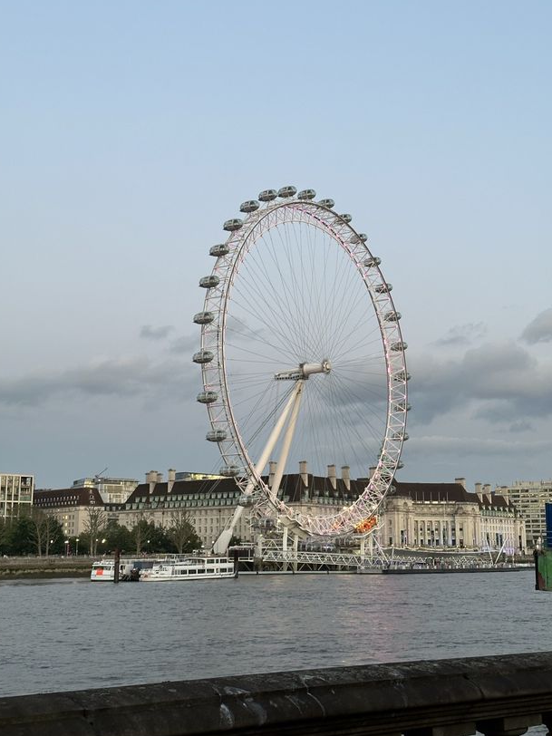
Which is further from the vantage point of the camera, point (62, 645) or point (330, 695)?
point (62, 645)

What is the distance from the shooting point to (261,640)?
34.6 m

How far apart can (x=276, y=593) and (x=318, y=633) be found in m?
32.4

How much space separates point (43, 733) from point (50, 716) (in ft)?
0.18

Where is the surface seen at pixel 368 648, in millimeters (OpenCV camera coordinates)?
(2585, 7844, 30620)

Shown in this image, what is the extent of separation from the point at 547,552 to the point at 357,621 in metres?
10.9

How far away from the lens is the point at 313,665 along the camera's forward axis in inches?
1047

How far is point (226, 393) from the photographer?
72.4 metres

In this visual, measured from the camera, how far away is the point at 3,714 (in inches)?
114

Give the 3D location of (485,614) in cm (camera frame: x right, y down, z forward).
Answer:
(883, 1041, 4615)

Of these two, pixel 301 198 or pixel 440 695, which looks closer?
pixel 440 695

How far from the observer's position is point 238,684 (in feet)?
11.0

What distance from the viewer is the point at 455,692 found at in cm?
372

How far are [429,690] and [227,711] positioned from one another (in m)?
0.81

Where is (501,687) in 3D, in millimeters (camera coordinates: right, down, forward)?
(795, 1125, 3855)

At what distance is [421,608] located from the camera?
168 ft

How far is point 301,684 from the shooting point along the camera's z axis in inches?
135

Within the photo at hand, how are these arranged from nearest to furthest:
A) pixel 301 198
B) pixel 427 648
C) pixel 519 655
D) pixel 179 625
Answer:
pixel 519 655 → pixel 427 648 → pixel 179 625 → pixel 301 198

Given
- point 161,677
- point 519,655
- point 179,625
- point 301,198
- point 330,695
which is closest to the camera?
point 330,695

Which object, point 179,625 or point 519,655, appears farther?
point 179,625

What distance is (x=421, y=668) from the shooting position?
377 centimetres

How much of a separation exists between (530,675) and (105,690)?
166 centimetres

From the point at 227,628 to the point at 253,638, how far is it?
459cm
